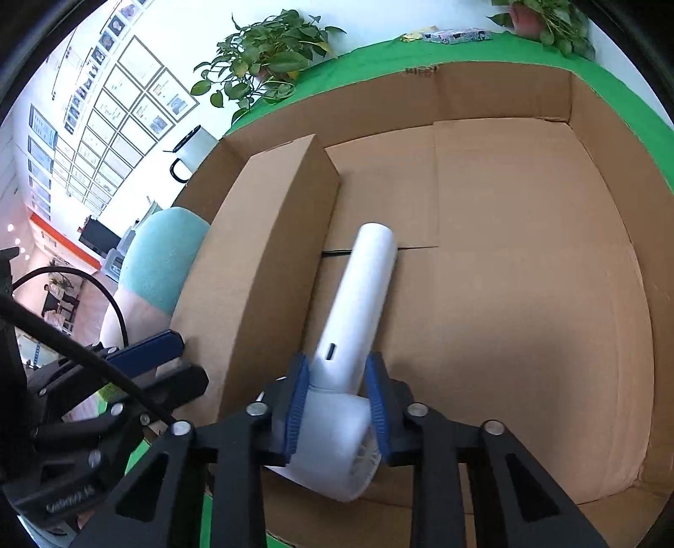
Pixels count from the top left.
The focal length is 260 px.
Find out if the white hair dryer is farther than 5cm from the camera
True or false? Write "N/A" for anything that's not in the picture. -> True
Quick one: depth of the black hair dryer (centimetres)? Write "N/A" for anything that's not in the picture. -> N/A
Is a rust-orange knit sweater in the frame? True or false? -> False
